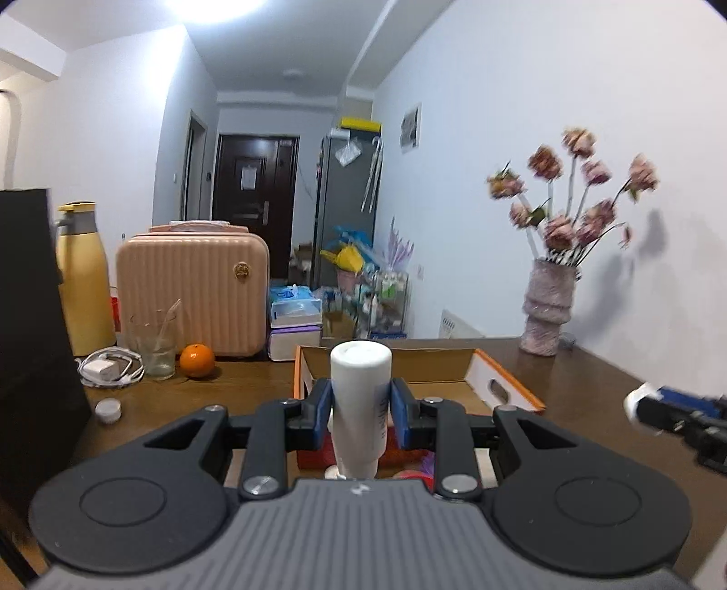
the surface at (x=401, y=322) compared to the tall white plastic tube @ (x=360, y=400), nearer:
tall white plastic tube @ (x=360, y=400)
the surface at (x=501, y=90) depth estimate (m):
1.22
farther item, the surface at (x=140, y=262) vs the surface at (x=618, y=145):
surface at (x=618, y=145)
